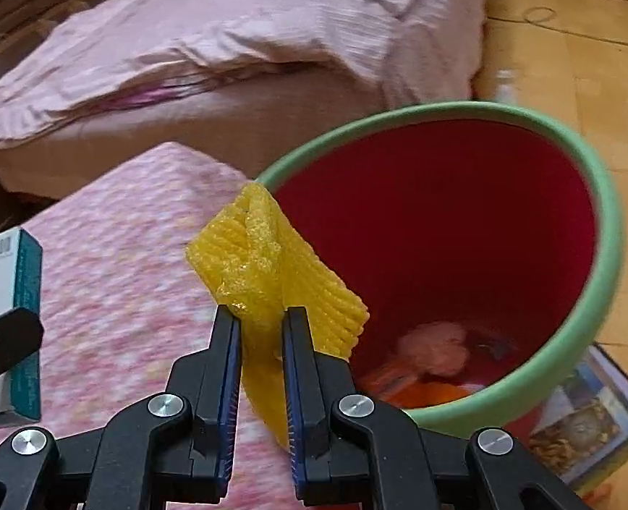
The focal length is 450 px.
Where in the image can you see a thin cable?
[600,37]

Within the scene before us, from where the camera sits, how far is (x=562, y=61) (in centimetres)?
134.1

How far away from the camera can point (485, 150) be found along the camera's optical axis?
12.17 inches

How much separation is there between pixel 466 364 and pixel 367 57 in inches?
19.65

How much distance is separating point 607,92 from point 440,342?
124.4 centimetres

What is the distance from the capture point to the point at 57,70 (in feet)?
5.324

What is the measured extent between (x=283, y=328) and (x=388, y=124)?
25.6 centimetres

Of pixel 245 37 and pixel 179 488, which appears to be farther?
pixel 245 37

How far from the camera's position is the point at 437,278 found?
417mm

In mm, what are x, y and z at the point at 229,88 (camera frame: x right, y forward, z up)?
(-166, 839, 331)

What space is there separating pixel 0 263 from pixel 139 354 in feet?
0.412

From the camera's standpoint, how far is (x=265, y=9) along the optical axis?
2.559ft

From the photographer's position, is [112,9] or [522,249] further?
[112,9]

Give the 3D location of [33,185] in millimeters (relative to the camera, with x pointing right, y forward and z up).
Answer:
(-1117, 1523, 255)

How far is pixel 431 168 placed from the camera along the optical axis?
34.3 cm

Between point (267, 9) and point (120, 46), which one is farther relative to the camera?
point (120, 46)

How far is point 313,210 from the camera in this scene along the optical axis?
0.343 meters

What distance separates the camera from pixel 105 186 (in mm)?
466
